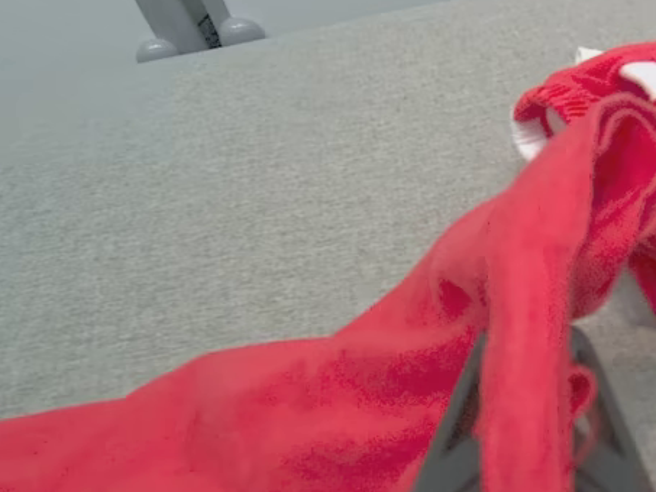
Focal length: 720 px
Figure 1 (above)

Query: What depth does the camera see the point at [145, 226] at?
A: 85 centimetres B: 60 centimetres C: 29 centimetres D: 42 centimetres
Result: C: 29 centimetres
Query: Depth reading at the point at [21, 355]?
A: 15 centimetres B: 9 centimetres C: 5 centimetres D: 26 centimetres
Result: D: 26 centimetres
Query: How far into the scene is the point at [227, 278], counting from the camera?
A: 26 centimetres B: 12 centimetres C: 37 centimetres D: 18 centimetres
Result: A: 26 centimetres
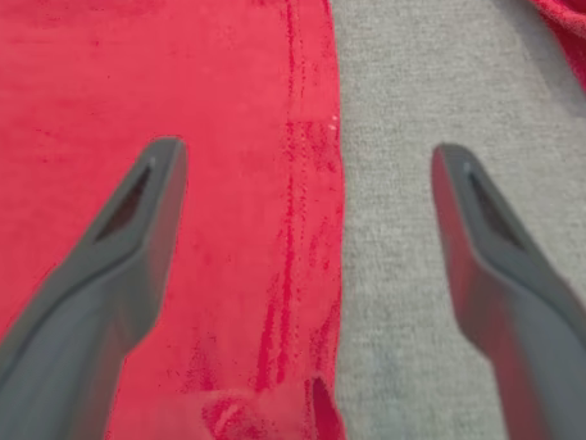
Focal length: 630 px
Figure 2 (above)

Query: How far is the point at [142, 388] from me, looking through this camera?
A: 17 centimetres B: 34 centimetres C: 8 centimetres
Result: A: 17 centimetres
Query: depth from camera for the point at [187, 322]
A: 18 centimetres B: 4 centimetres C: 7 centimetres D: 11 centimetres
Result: A: 18 centimetres
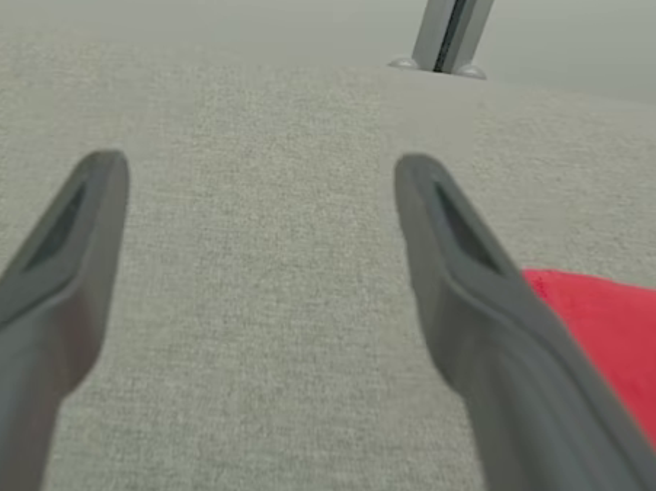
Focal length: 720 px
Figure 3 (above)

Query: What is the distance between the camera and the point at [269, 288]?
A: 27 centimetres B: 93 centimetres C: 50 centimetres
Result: A: 27 centimetres
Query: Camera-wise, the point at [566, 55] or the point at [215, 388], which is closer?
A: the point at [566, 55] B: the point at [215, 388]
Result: B: the point at [215, 388]
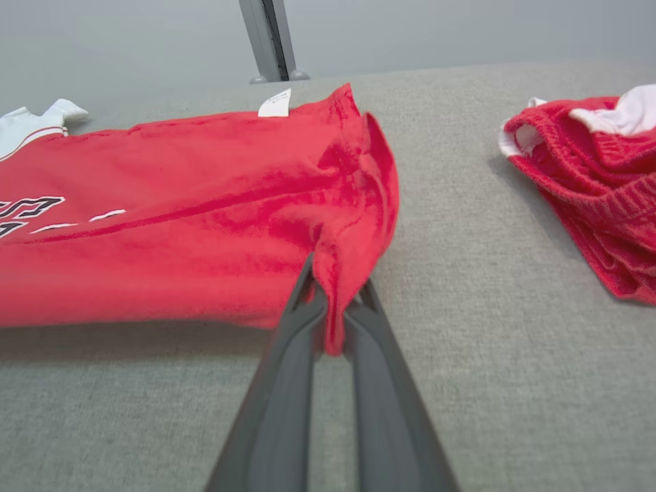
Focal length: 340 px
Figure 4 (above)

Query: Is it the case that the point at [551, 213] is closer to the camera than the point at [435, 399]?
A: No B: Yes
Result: A: No
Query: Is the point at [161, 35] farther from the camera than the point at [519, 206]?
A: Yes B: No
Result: A: Yes
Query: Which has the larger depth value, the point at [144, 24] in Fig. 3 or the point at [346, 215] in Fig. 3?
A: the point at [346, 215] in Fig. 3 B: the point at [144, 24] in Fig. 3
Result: B: the point at [144, 24] in Fig. 3
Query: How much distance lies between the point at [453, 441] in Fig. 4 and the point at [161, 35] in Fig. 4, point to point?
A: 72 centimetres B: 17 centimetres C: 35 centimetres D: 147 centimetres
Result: A: 72 centimetres
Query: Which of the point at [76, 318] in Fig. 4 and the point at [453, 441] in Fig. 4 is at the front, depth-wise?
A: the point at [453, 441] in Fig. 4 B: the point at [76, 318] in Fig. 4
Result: A: the point at [453, 441] in Fig. 4
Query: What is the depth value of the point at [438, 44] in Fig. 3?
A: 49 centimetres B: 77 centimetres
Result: B: 77 centimetres
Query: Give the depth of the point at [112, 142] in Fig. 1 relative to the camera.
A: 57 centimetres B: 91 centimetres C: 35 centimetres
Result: C: 35 centimetres
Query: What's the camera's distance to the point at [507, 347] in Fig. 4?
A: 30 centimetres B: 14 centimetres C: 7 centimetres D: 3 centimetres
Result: B: 14 centimetres
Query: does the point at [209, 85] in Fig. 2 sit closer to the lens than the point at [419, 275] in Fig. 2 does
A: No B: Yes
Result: A: No
